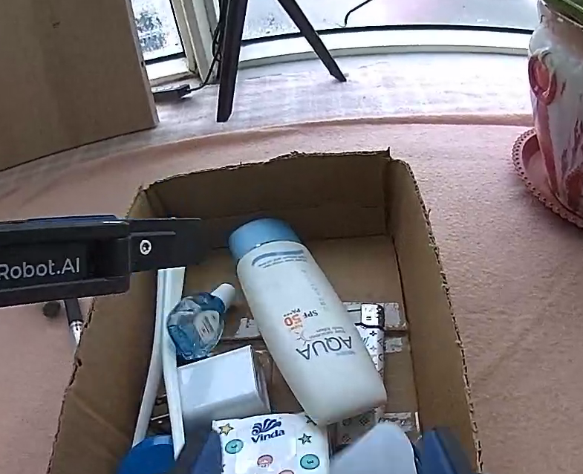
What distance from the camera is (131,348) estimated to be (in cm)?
24.4

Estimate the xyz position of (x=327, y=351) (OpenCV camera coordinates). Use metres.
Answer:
(0.017, 0.052, 0.205)

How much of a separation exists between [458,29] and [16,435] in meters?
0.657

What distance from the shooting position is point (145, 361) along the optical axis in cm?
25.5

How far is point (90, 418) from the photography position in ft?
0.629

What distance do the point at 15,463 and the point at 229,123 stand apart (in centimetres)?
36.8

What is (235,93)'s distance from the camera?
517 millimetres

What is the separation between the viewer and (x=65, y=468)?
0.163 meters

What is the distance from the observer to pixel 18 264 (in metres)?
0.100

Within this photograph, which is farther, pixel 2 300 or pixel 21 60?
pixel 21 60

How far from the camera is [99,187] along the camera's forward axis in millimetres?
415

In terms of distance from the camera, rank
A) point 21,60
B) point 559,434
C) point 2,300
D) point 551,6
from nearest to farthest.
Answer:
point 2,300 → point 559,434 → point 551,6 → point 21,60

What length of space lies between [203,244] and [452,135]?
292 mm

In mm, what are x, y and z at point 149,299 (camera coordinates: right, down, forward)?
(-89, 37, 275)

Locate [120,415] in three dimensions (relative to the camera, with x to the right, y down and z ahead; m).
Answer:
(-0.092, 0.090, 0.216)

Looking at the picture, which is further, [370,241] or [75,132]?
[75,132]

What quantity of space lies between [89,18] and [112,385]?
15.42 inches

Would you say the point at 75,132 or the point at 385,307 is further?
the point at 75,132

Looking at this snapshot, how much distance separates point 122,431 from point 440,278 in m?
0.178

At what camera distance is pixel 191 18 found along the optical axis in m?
0.499

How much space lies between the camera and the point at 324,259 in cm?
29.5

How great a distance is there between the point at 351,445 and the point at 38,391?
0.215 meters

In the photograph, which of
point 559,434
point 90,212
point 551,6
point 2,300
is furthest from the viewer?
point 90,212
